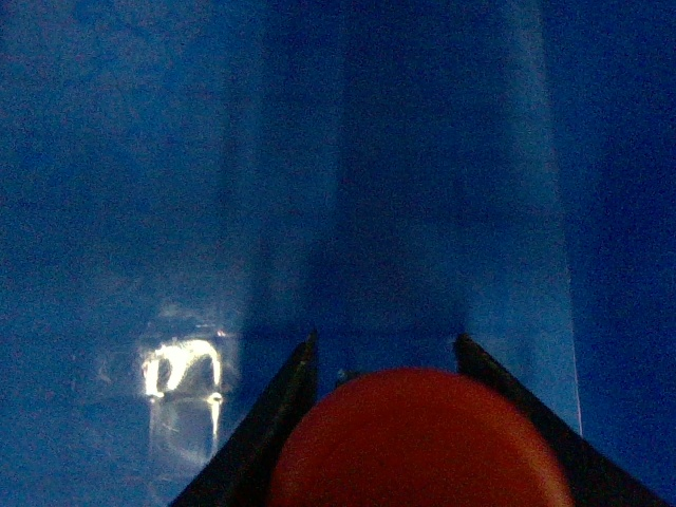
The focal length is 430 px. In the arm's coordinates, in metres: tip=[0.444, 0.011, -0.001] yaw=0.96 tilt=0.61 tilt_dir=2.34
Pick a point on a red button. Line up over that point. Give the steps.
Red button: at (420, 439)
Where the gripper would land: (383, 360)
Error right in the picture ≈ -0.003 m
Error up in the picture ≈ -0.005 m
Picture right, in the arm's axes = (cos(yaw), sin(yaw)) = (cos(0.96), sin(0.96)) = (0.574, 0.819)
Picture up, in the arm's axes = (-sin(yaw), cos(yaw)) = (-0.819, 0.574)
Move = error right * picture right + error up * picture up = -0.003 * (0.574, 0.819) + (-0.005) * (-0.819, 0.574) = (0.002, -0.005) m
New position = tip + move = (0.444, 0.011) + (0.002, -0.005) = (0.446, 0.006) m
Distance to move = sqrt(0.002^2 + (-0.005)^2) = 0.005 m
Lined up before moving (within 0.02 m)? 0.005 < 0.02, so yes
